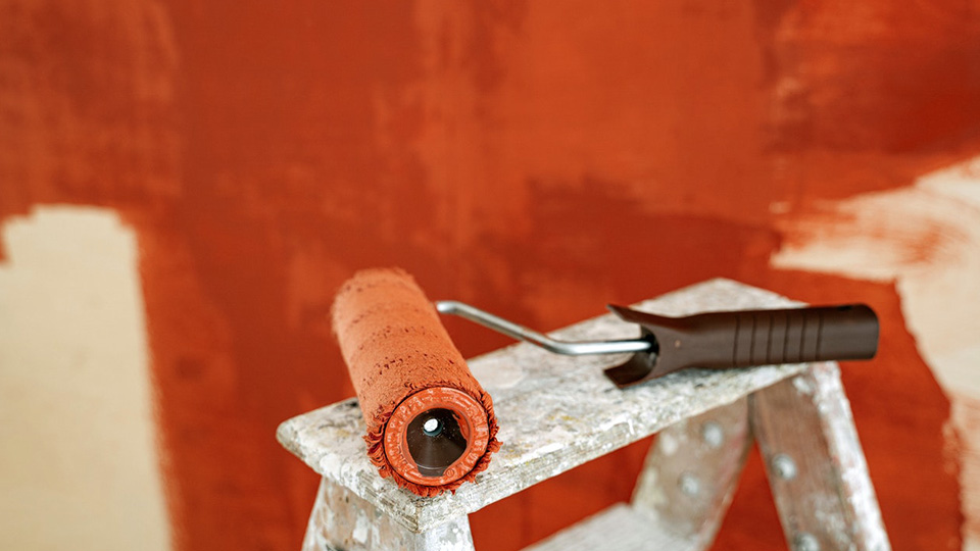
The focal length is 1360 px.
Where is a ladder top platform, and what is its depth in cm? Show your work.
Position in the image: (546, 409)
Opposite edges: (322, 474), (799, 303)
Apparent size = sqrt((799 - 322)^2 + (474 - 303)^2) = 507 px
Real size: about 23.4 cm
Distance = focal length * real size / apparent size = 1360 * 23.4 / 507 = 62.8 cm
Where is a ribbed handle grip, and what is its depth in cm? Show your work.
Position in the image: (749, 339)
Opposite edges: (606, 371), (876, 329)
Apparent size = sqrt((876 - 606)^2 + (371 - 329)^2) = 273 px
Real size: about 13.3 cm
Distance = focal length * real size / apparent size = 1360 * 13.3 / 273 = 66.3 cm
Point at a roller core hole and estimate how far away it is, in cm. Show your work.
Position in the image: (435, 441)
Opposite edges: (430, 476), (440, 408)
Apparent size = sqrt((440 - 430)^2 + (476 - 408)^2) = 69 px
Real size: about 2.8 cm
Distance = focal length * real size / apparent size = 1360 * 2.8 / 69 = 55.2 cm
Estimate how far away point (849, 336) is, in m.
0.662
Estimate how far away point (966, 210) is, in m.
0.778
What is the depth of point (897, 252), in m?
0.807
